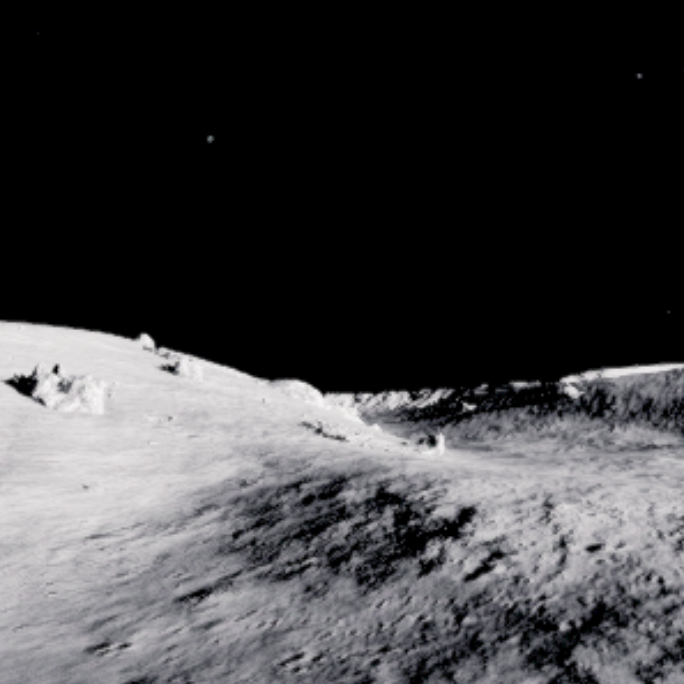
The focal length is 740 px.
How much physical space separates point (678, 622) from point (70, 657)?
12.5 m

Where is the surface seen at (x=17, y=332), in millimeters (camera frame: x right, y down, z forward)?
(-35115, -987, 76097)

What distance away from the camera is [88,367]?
7043 cm

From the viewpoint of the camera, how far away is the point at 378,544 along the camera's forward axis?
2443 cm

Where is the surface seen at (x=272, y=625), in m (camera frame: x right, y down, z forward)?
(-1.73, 6.52, 17.71)

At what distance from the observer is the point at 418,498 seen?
30990 mm

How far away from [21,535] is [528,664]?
2139cm

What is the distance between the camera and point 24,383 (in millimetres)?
57297

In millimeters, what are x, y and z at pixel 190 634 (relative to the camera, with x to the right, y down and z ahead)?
(-3615, 6679, 17378)

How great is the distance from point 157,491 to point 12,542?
10126 millimetres

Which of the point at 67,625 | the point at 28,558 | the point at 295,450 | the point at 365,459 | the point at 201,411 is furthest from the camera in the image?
the point at 201,411

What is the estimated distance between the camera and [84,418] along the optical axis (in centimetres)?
5128

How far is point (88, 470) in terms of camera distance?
130 feet

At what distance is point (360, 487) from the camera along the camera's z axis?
35.0 metres

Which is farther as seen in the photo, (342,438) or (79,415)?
(342,438)

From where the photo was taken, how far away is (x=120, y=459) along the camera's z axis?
42.9 metres

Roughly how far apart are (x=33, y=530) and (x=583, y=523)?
20541 millimetres

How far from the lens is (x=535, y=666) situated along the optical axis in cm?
1428

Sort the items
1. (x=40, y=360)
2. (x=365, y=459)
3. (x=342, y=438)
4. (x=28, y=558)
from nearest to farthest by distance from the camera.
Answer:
(x=28, y=558) < (x=365, y=459) < (x=342, y=438) < (x=40, y=360)

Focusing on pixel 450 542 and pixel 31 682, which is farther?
pixel 450 542

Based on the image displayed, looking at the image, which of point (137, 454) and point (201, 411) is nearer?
point (137, 454)

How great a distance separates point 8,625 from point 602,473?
49.1m

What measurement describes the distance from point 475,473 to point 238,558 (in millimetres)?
16729
